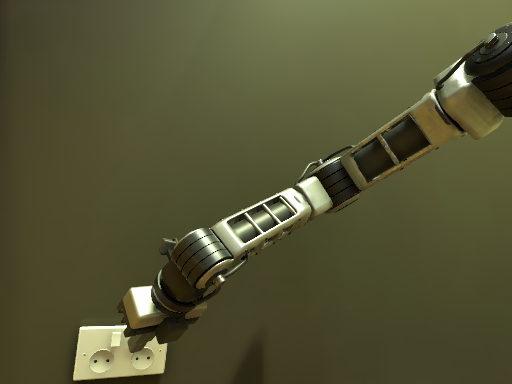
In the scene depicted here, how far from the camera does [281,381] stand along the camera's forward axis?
700 mm

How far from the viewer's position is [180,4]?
625mm

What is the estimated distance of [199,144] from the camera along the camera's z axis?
0.638 m

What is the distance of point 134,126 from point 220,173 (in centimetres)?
17.6

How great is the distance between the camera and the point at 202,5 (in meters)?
0.641

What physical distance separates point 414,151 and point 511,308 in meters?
0.799

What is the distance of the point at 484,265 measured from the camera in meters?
0.936

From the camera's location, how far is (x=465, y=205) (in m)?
0.908

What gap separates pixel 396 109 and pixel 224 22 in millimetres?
454

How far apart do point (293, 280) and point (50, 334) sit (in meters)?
0.447

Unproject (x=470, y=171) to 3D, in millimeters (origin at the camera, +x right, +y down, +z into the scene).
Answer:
(585, -56, 916)

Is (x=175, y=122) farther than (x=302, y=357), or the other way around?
(x=302, y=357)

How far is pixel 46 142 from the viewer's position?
0.544 meters

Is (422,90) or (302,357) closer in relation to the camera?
(302,357)

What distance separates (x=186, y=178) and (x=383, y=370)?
25.54 inches

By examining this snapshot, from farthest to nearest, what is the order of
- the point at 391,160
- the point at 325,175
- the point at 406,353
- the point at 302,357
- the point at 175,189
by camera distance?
the point at 406,353
the point at 302,357
the point at 175,189
the point at 325,175
the point at 391,160

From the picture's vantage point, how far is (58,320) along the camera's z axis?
21.63 inches

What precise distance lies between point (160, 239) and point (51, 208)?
7.14 inches

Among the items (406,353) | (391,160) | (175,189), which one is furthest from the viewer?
(406,353)

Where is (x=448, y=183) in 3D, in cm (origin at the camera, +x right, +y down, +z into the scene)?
(50.6, -2.2, 88.5)

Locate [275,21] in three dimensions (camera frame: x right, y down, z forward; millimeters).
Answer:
(41, -354, 698)

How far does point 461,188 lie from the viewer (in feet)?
2.962

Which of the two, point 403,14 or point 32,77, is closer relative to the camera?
point 32,77
